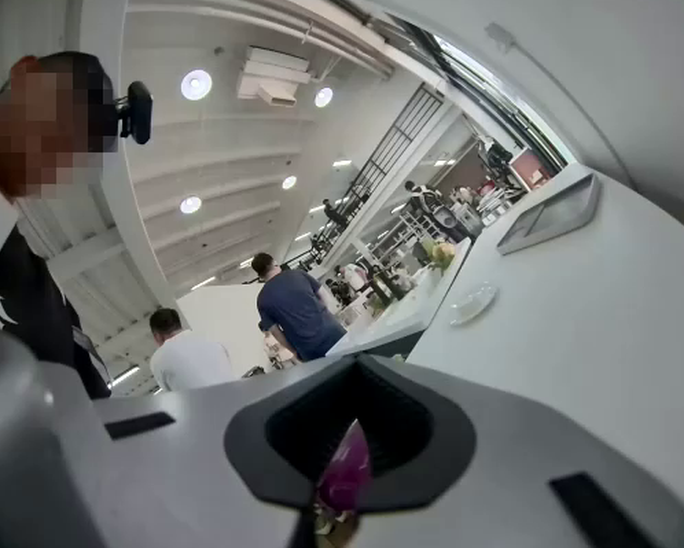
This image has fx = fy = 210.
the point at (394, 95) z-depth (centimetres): 399.3
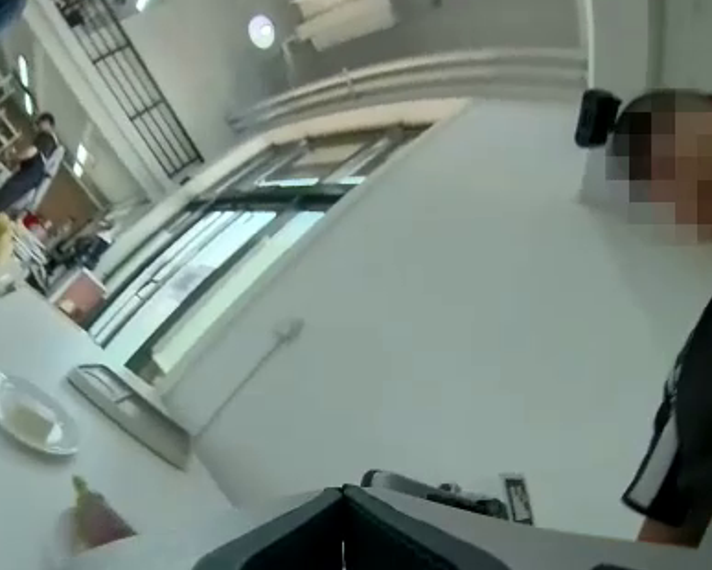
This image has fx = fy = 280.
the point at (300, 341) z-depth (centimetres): 94.5
